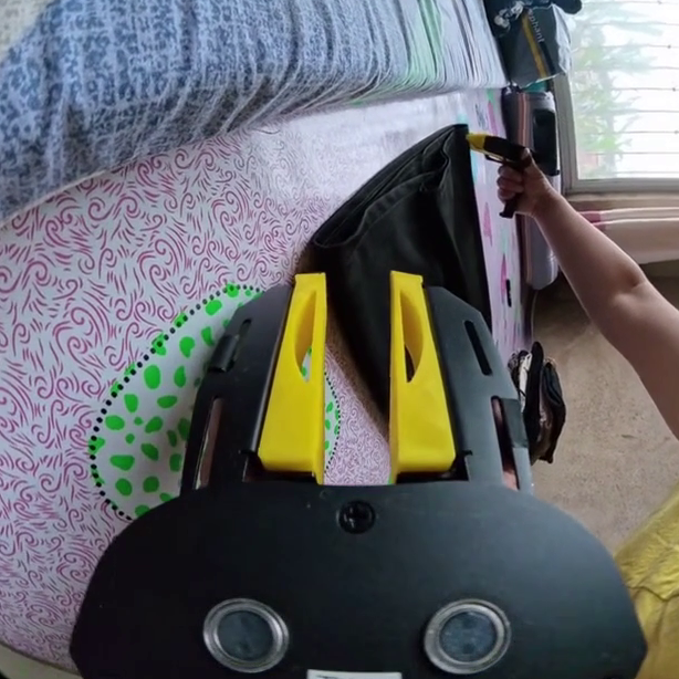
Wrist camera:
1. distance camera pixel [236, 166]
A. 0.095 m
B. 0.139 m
B.
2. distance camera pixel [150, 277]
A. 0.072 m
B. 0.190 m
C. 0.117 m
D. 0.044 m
C.
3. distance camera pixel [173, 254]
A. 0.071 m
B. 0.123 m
B.
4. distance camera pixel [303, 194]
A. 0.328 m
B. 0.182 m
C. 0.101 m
B.
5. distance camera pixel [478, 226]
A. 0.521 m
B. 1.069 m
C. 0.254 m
A.
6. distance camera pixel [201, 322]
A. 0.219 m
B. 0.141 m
B.
